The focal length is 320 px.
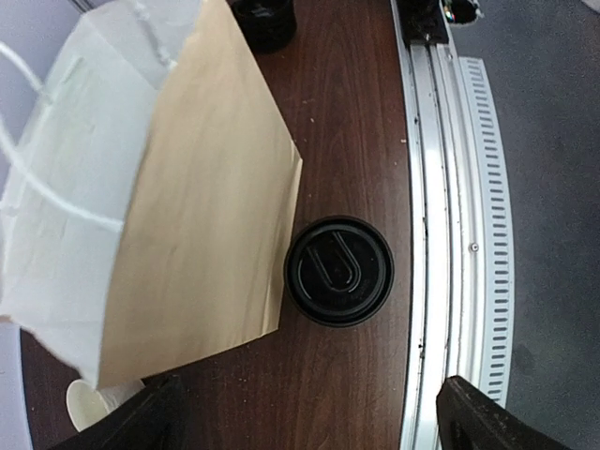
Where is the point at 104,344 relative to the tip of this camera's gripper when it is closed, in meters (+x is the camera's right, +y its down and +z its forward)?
(-0.077, -0.012, 0.003)

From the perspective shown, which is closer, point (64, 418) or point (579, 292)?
point (579, 292)

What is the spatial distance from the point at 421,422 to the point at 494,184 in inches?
11.74

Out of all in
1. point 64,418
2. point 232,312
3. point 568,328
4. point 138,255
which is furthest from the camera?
point 64,418

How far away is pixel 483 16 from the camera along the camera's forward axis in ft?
1.249

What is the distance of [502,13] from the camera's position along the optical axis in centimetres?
37.7

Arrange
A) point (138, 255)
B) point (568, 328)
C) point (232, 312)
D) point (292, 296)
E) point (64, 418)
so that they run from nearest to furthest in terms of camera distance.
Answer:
point (138, 255) → point (232, 312) → point (292, 296) → point (568, 328) → point (64, 418)

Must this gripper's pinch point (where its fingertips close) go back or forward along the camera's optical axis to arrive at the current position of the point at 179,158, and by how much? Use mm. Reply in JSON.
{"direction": "forward", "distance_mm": 38}

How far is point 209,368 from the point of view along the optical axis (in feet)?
1.177

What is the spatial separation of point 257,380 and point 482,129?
0.423 meters

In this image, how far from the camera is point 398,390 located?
320 mm

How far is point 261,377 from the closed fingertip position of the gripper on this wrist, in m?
0.286

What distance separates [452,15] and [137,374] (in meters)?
0.585

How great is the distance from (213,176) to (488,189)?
1.060 feet

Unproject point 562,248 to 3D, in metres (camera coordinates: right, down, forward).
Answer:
(0.319, 0.018, 0.309)

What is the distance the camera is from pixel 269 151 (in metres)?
0.255

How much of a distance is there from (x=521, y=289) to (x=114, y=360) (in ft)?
1.283

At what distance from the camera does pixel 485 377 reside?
11.91 inches

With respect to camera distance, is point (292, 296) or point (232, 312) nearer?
point (232, 312)

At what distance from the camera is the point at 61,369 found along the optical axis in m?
0.398

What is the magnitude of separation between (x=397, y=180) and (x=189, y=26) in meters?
0.294

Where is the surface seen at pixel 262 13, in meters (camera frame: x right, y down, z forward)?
(-0.067, -0.325, 0.383)

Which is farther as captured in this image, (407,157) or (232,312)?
(407,157)

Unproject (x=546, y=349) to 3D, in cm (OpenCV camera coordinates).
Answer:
(29.0, 14.0, 29.3)

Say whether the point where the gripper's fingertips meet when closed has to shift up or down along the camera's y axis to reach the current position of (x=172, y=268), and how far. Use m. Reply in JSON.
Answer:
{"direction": "up", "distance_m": 0.037}

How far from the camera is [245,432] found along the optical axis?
33.8 centimetres

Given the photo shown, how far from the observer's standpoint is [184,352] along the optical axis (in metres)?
0.153
